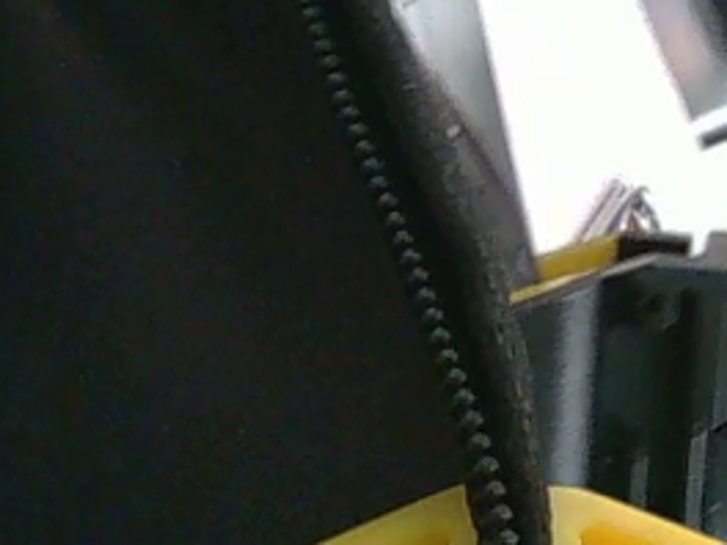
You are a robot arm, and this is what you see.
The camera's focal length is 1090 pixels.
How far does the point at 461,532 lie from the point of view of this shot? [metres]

about 0.084 metres

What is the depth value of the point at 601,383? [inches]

about 6.4 inches

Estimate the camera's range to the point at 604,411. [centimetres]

about 16.3 centimetres

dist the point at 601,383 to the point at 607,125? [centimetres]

about 45.8 centimetres

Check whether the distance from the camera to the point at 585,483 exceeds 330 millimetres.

nope

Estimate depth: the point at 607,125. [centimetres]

about 59.8 centimetres

